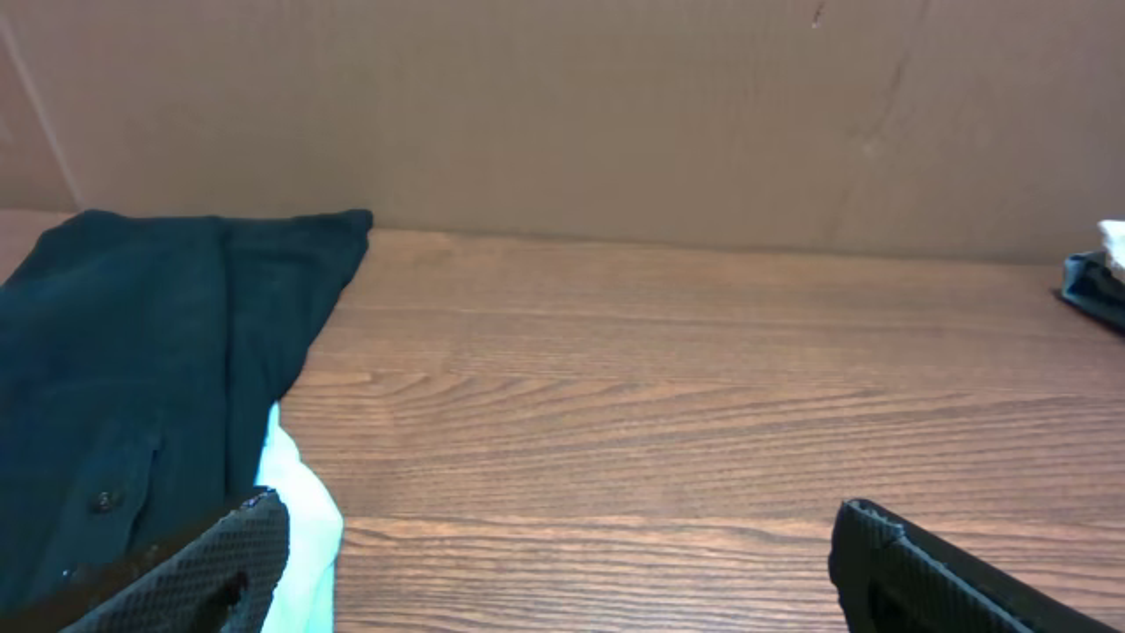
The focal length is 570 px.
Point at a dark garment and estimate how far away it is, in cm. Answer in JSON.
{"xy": [1092, 287], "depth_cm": 57.5}
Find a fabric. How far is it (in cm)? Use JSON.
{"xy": [306, 596], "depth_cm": 24.7}
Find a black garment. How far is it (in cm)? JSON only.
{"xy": [166, 310], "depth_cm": 39.5}
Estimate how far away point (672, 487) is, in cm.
32.7
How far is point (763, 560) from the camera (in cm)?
29.0
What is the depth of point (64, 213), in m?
0.569
